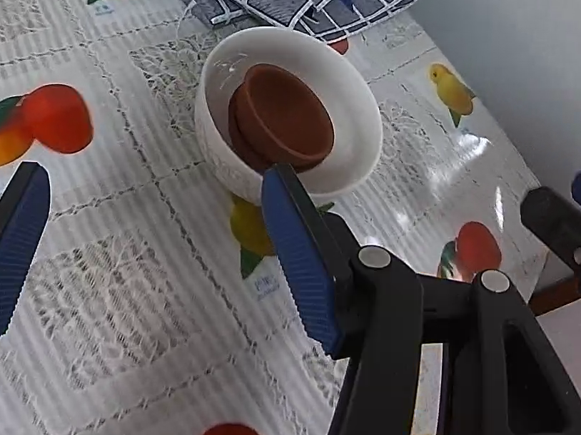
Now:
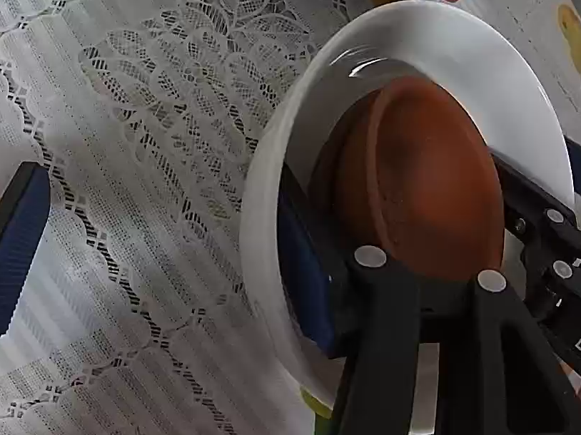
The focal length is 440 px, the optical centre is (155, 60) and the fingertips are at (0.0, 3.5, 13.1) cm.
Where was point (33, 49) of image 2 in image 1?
[107, 49]
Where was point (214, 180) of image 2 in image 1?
[187, 112]
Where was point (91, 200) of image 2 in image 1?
[129, 109]
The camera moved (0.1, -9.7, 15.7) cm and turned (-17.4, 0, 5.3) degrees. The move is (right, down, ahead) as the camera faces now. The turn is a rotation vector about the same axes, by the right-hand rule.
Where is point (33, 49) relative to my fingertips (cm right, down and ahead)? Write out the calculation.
In image 1: (107, 49)
Lens distortion: small
With the camera's turn undone = (107, 49) rotated by (17.4, 0, -5.3) degrees = (97, -85)
Shift in y = -85 - 49 = -134 px
Pixels from centre = -85 - 60 = -145 px
Depth = (focal length × move down - pixels from centre × move ahead) / shift = (440 × (-9.7) - (-145) × 15.7) / (-134) = (-4268 - (-2276.5)) / (-134) = -1991.5 / (-134) = 14.9 cm
Right of the camera = (x - centre x) × depth / focal length = (33 - 155) × 14.9 / 440 = -4.1 cm
Down from the camera = (y - centre y) × depth / focal length = (49 - 60) × 14.9 / 440 = -0.4 cm
From the fingertips = (right, down, depth) - fingertips = (-4.1, -0.4, 14.9) - (0.0, 3.5, 13.1) = (-4.1, -3.9, 1.8) cm
Is that point where the fingertips would close? no
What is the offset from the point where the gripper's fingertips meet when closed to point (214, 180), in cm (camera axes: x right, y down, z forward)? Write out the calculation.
In image 1: (187, 112)
Lens distortion: small
With the camera's turn undone = (187, 112) rotated by (17.4, 0, -5.3) degrees = (186, -26)
Shift in y = -26 - 180 = -206 px
Pixels from centre = -26 - 60 = -86 px
Depth = (focal length × move down - pixels from centre × move ahead) / shift = (440 × (-9.7) - (-86) × 15.7) / (-206) = (-4268 - (-1350.2)) / (-206) = -2917.8 / (-206) = 14.2 cm
Right of the camera ≈ 2.0 cm
Down from the camera ≈ 4.0 cm
From the fingertips = (right, down, depth) - fingertips = (2.0, 4.0, 14.2) - (0.0, 3.5, 13.1) = (2.0, 0.5, 1.1) cm
Is that point where the fingertips would close? maybe
